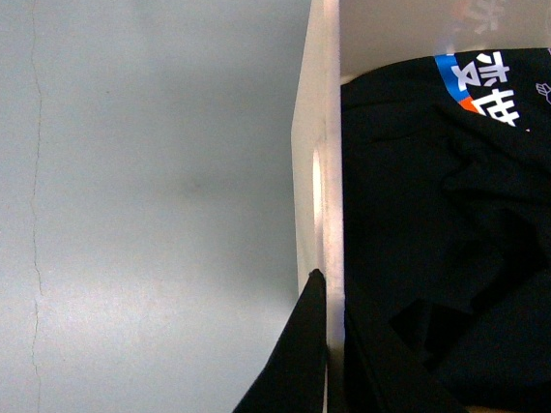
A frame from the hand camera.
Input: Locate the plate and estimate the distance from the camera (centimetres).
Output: This photo doesn't show any plate.
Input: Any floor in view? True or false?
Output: true
